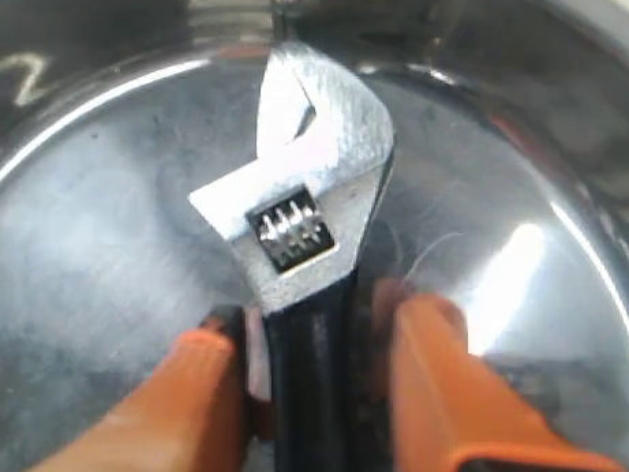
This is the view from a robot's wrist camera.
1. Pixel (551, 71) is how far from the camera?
5.6 inches.
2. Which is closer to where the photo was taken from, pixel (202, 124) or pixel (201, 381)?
Pixel (201, 381).
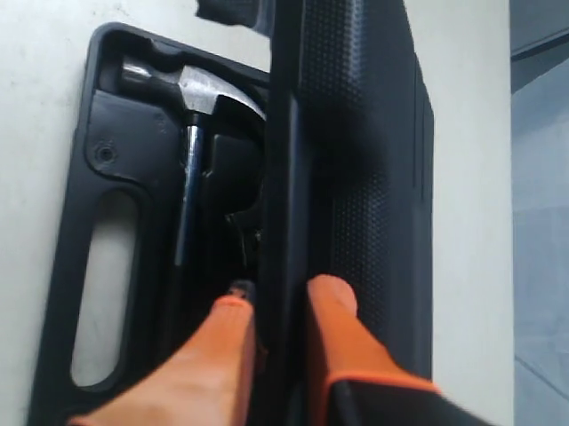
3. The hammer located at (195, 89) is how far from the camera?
11.0 inches.
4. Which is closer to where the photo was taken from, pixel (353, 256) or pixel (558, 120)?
Pixel (353, 256).
